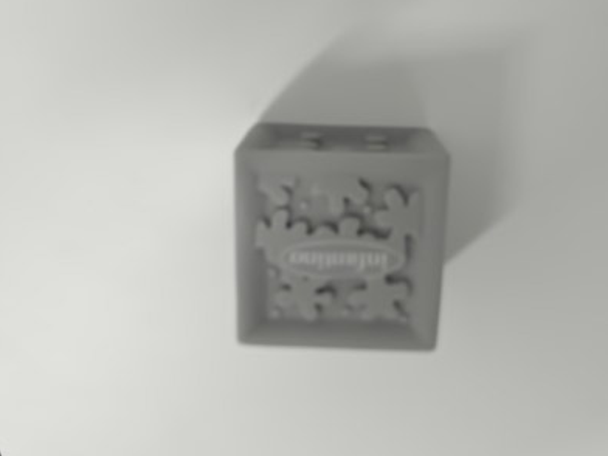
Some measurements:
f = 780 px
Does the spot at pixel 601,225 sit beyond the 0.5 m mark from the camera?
no
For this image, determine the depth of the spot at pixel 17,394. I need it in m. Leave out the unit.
0.276
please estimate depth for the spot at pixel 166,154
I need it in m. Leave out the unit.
0.252
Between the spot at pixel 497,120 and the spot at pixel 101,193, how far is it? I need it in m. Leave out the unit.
0.128
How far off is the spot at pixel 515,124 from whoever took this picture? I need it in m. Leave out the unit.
0.245
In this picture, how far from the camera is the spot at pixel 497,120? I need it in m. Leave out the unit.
0.245
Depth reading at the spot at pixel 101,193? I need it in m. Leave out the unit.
0.256
